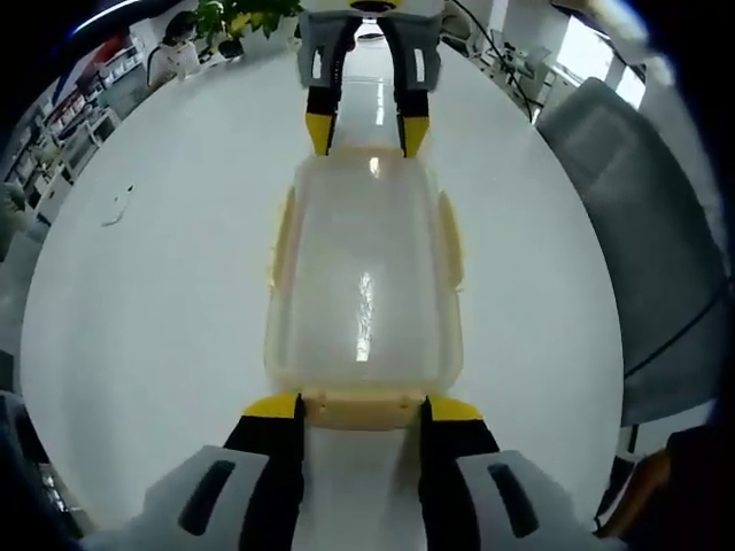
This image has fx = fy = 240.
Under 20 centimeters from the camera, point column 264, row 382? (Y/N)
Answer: Y
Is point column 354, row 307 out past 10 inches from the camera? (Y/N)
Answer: N
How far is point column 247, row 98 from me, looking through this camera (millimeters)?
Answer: 270 millimeters
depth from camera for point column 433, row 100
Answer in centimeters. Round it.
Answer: 26 centimeters
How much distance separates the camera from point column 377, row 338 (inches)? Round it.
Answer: 5 inches
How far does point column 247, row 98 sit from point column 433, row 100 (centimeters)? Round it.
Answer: 29 centimeters
